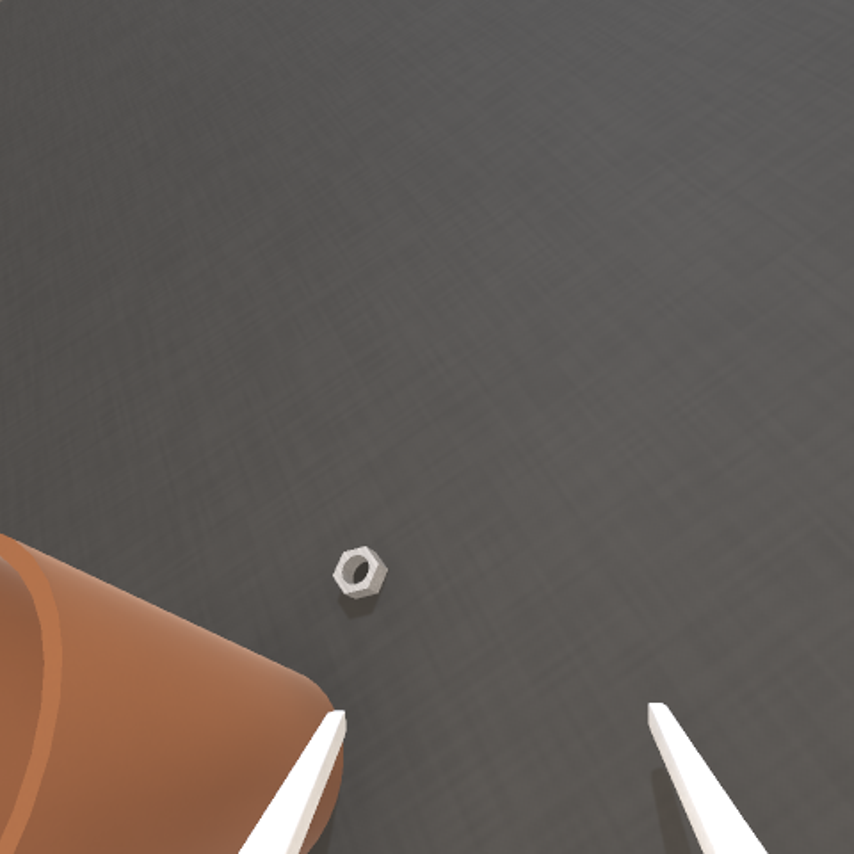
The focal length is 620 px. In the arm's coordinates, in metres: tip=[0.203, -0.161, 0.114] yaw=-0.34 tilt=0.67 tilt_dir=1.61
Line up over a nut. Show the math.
Nut: pixel (349, 568)
Spot straight below the gripper: (523, 722)
Gap right in the picture ≈ -0.052 m
Gap up in the picture ≈ 0.044 m
Picture right, in the arm's axes = (cos(yaw), sin(yaw)) = (cos(-0.34), sin(-0.34)) = (0.943, -0.333)
Picture up, in the arm's axes = (-sin(yaw), cos(yaw)) = (0.333, 0.943)
Move = gap right × picture right + gap up × picture up = -0.052 × (0.943, -0.333) + 0.044 × (0.333, 0.943) = (-0.034, 0.059) m
Goal = tip + move = (0.203, -0.161) + (-0.034, 0.059) = (0.169, -0.102) m
Length of the move = √((-0.034)² + 0.059²) = 0.068 m
Lined up to begin with (within 0.02 m)? 0.068 ≥ 0.02, so no
